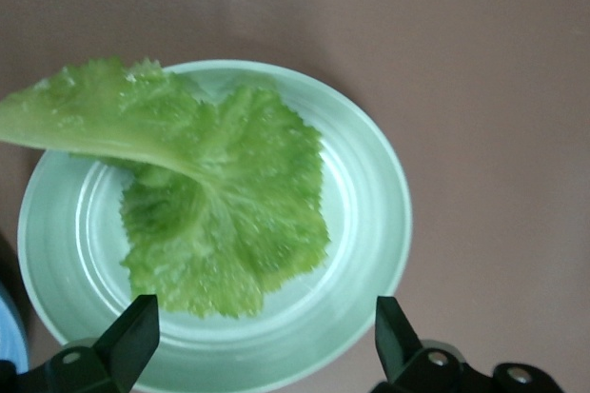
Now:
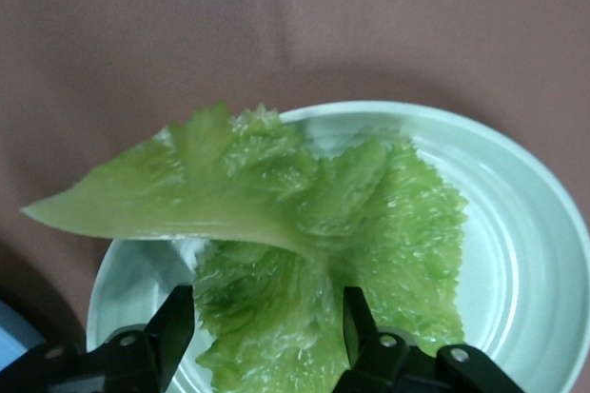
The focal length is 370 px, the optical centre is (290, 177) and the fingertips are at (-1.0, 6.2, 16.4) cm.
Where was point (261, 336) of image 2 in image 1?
[166, 242]
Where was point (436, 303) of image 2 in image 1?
[308, 214]
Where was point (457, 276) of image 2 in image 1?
[320, 192]
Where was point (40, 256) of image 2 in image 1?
out of view
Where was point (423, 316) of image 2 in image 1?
[300, 224]
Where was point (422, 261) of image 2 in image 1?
[295, 184]
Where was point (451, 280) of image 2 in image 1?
[316, 196]
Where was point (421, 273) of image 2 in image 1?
[294, 193]
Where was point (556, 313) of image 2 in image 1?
[391, 219]
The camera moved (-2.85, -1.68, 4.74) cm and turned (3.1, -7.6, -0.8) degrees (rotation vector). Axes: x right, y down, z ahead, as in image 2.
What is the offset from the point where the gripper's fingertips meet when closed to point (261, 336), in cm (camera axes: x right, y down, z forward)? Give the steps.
In image 1: (166, 242)
Lens distortion: small
Corrected for the turn = (166, 242) rotated by (-3.1, 7.6, 0.8) degrees = (217, 259)
Parallax in y = 259 - 336 = -77 px
Pixels from centre = 259 - 177 = 82 px
Depth = (focal length * move down - pixels from centre * move ahead) / parallax = (370 * (-1.68) - 82 * 4.74) / (-77) = (-621.6 - 388.68) / (-77) = -1010.28 / (-77) = 13.1 cm
Right of the camera = (x - centre x) * depth / focal length = (261 - 290) * 13.1 / 370 = -1.0 cm
Down from the camera = (y - centre y) * depth / focal length = (336 - 177) * 13.1 / 370 = 5.6 cm
Offset = (right, down, depth) - fingertips = (-1.0, 5.6, 13.1) - (-1.0, 6.2, 16.4) = (0.0, -0.6, -3.3) cm
If I closed now, would that point be between the fingertips? maybe
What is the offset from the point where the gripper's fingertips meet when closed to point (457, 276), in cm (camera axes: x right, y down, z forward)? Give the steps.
In image 1: (320, 192)
Lens distortion: small
Corrected for the turn = (320, 192) rotated by (-3.1, 7.6, 0.8) degrees = (370, 213)
Parallax in x = 370 - 457 = -87 px
Pixels from centre = 370 - 290 = 80 px
Depth = (focal length * move right - pixels from centre * move ahead) / parallax = (370 * (-2.85) - 80 * 4.74) / (-87) = (-1054.5 - 379.2) / (-87) = -1433.7 / (-87) = 16.5 cm
Right of the camera = (x - centre x) * depth / focal length = (457 - 290) * 16.5 / 370 = 7.4 cm
Down from the camera = (y - centre y) * depth / focal length = (276 - 177) * 16.5 / 370 = 4.4 cm
Offset = (right, down, depth) - fingertips = (7.4, 4.4, 16.5) - (-1.0, 6.2, 16.4) = (8.4, -1.8, 0.1) cm
If I closed now, would that point be between the fingertips? no
